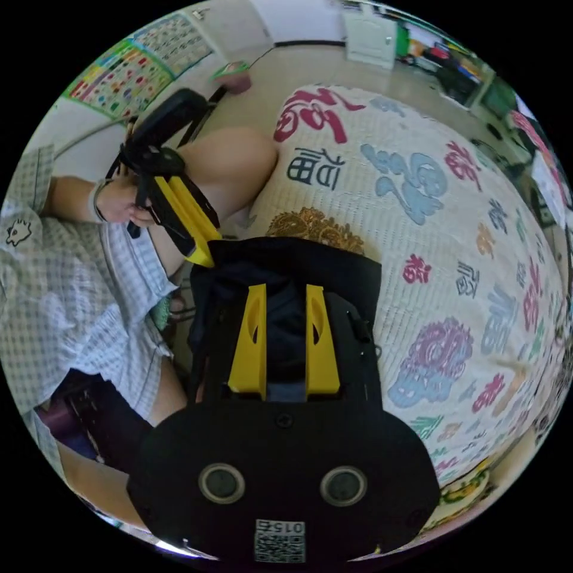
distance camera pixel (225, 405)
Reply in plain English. Somewhere near 4.8cm.
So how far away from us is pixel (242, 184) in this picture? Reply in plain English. Roughly 17.1cm from the viewpoint.
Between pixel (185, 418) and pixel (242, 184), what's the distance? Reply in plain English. Straight line: 21.4cm.
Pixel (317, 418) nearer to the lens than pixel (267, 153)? Yes
